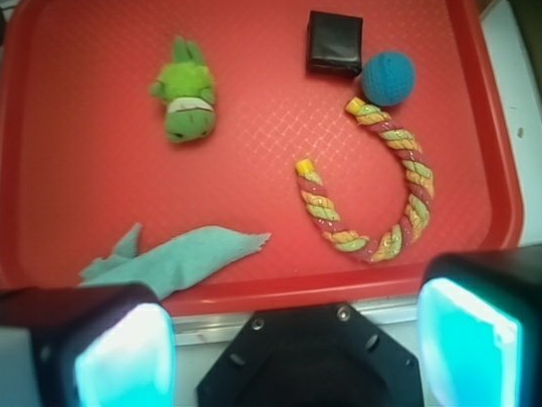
[request] Panning which way, left or right, would be a mistake if you want the green toy centred in the shot?
A: left
B: right
[reply] B
[request] With y growing downward, would a filter keeping objects whose y is greater than the y of the rag keep the blue ball?
A: yes
B: no
[reply] B
[request] If the arm carries something sideways from the blue ball to the rag, which direction does it move across the picture, left or right?
A: left
B: right
[reply] A
[request] If the gripper were lined up over the rag but meant to reach the blue ball, which way should it shift in the image, left or right?
A: right
B: left
[reply] A
